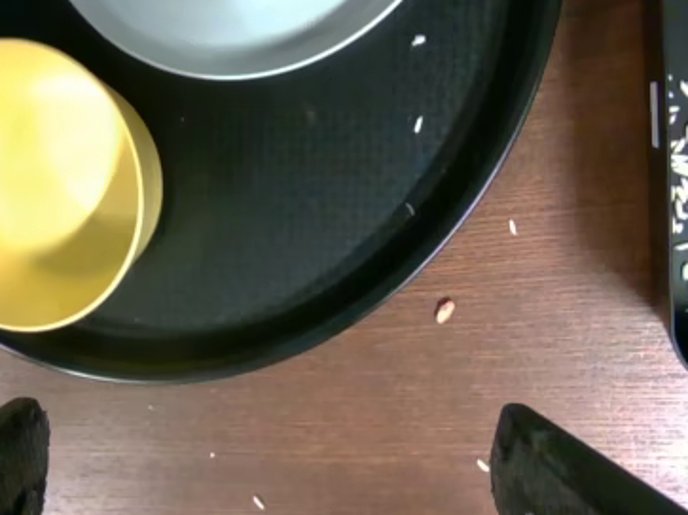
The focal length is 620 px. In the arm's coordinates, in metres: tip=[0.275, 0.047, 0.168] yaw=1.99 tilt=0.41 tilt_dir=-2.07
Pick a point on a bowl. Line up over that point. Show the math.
Bowl: at (25, 152)
Going straight down, the gripper lands at: (372, 249)
Gap right in the image ≈ -0.165 m
Gap up in the image ≈ 0.040 m
Image right, in the arm's axes = (cos(yaw), sin(yaw)) = (cos(1.99), sin(1.99)) = (-0.407, 0.913)
Image up, in the arm's axes = (-sin(yaw), cos(yaw)) = (-0.913, -0.407)
Move = gap right · image right + gap up · image up = -0.165 · (-0.407, 0.913) + 0.040 · (-0.913, -0.407) = (0.031, -0.167) m
Goal = tip + move = (0.275, 0.047) + (0.031, -0.167) = (0.306, -0.120) m
Distance to move = √(0.031² + (-0.167)²) = 0.170 m
Lined up before the move (within 0.02 m)? 0.170 ≥ 0.02, so no
